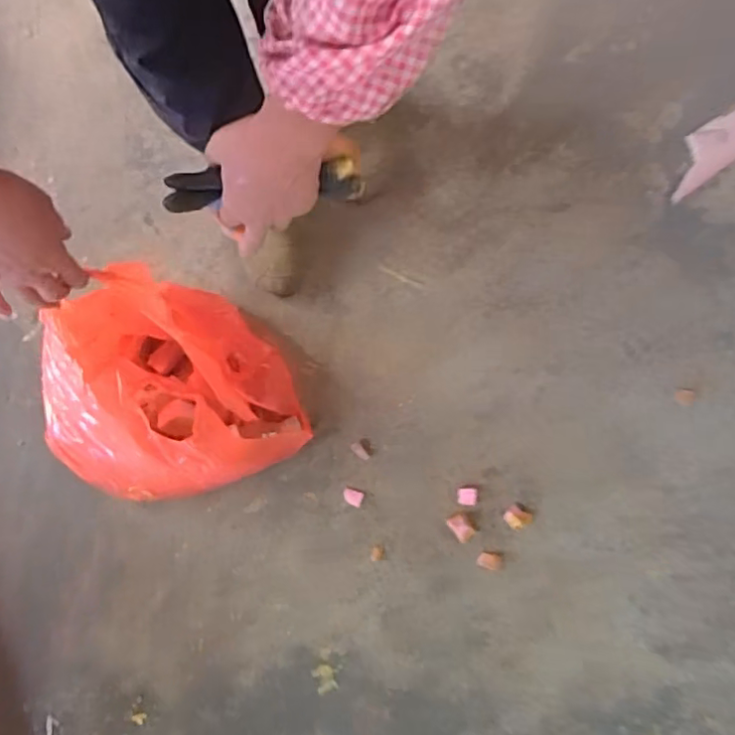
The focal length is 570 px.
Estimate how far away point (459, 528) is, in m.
0.79
